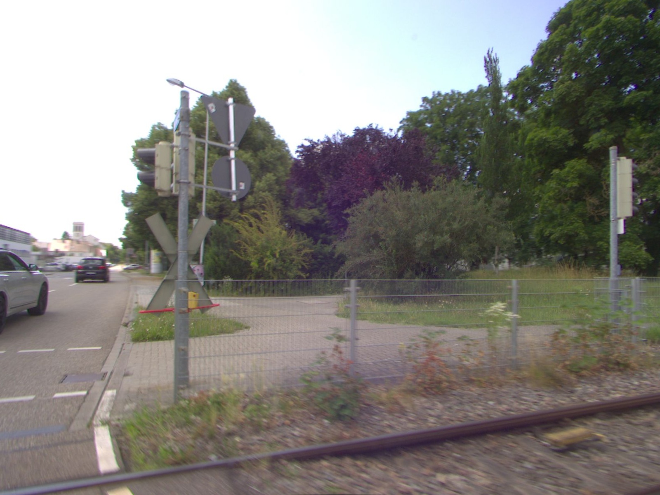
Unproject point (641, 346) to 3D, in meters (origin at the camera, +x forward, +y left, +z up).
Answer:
(6.74, -5.26, -1.61)

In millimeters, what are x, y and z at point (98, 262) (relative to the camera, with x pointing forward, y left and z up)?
(26510, 14990, -954)

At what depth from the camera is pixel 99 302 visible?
13894mm

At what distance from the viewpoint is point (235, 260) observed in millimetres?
17256

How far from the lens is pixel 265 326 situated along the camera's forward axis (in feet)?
31.6

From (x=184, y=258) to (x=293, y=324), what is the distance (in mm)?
5138

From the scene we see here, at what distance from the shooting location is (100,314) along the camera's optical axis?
1100 cm

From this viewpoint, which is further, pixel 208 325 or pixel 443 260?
pixel 443 260

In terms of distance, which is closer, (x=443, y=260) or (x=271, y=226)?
(x=443, y=260)

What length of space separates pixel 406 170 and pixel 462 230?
7.76 meters

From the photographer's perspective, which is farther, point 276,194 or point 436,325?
point 276,194

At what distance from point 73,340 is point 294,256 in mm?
10467

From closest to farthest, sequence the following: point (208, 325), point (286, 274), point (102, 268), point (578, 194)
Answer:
1. point (208, 325)
2. point (286, 274)
3. point (578, 194)
4. point (102, 268)

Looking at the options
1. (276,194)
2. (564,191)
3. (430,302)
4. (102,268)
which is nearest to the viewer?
(430,302)

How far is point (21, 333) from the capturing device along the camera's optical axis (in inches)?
329

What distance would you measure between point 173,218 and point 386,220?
23550 mm

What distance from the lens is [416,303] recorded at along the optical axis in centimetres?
1262

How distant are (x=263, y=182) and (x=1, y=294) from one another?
79.5 ft

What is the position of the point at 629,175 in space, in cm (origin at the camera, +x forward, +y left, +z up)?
(769, -575, 133)

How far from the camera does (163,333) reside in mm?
8400

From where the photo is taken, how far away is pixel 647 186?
17.4m

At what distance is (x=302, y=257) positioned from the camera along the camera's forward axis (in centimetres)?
1957

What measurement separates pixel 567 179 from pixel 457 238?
10.3 meters
